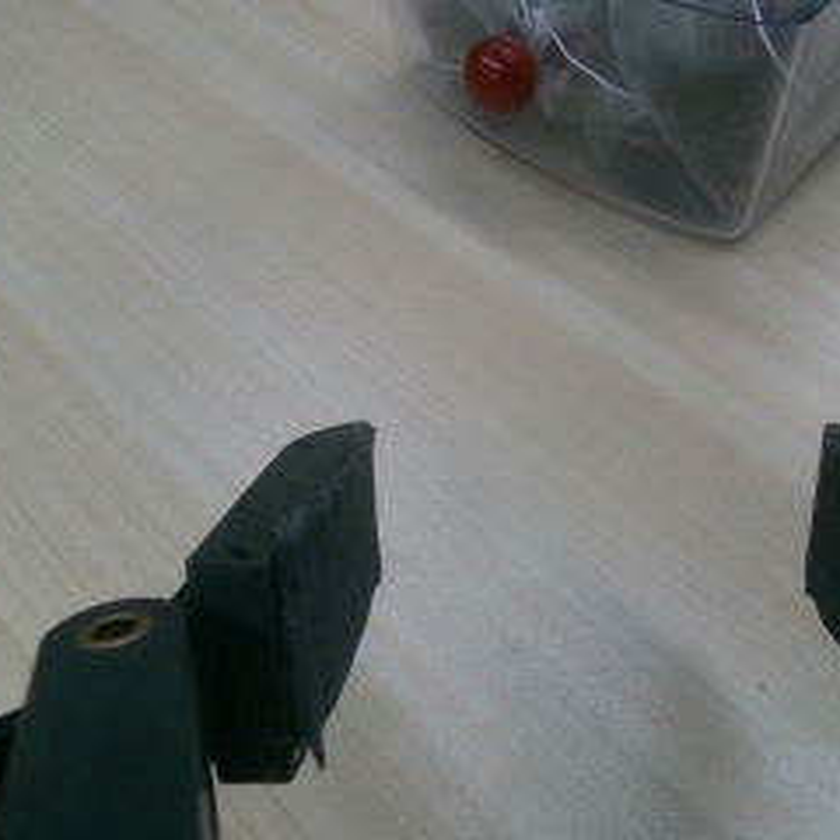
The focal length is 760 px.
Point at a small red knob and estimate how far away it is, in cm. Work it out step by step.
Position in the image: (502, 61)
Edge pixels: (463, 75), (537, 75)
Span in the image = 537 - 463 = 74 px
True span ≈ 1.6 cm
Distance from the camera = focal length * true span / span in the image = 760 * 1.6 / 74 = 16.4 cm
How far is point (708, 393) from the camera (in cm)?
16.4
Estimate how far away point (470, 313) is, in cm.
17.3
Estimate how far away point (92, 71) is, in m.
0.220
